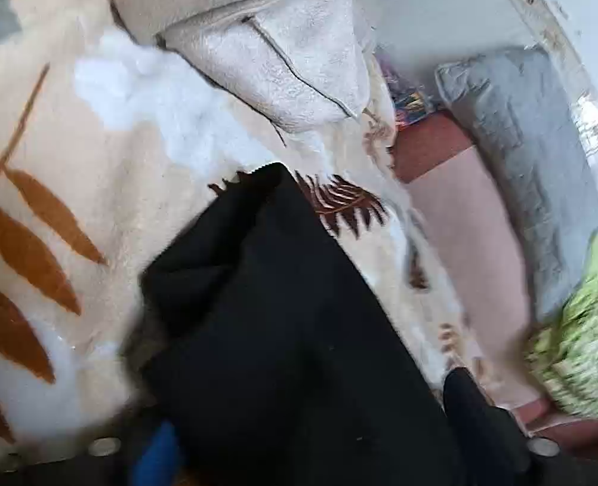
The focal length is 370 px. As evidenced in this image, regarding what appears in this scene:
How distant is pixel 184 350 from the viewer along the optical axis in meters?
0.099

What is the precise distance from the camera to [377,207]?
0.293m

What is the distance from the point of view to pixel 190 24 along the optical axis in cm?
15.1

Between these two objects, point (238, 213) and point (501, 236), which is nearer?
point (238, 213)

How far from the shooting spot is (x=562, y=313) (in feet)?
2.055

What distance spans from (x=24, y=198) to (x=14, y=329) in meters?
0.037

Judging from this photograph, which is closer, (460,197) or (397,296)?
(397,296)

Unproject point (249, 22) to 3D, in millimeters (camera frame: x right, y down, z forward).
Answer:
(-29, -120, 174)

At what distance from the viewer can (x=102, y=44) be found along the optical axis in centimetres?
12.8

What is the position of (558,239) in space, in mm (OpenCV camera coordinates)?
(527, -19, 616)

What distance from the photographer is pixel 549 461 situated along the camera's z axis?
2.17 inches

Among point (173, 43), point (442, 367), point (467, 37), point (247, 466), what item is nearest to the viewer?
point (247, 466)

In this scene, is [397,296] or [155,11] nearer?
[155,11]

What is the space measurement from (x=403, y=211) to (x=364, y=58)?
32.8cm

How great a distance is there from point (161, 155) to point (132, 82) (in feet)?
0.130

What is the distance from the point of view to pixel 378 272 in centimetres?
25.7

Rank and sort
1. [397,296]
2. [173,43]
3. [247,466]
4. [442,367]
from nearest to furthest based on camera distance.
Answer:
[247,466] < [173,43] < [397,296] < [442,367]

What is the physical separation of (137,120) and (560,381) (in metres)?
0.893

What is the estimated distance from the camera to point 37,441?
65mm

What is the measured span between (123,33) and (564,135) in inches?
34.08

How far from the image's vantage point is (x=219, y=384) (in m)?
0.102

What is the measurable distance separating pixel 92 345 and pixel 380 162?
0.505m

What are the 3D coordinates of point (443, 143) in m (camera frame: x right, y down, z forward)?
(0.273, -0.195, 0.652)
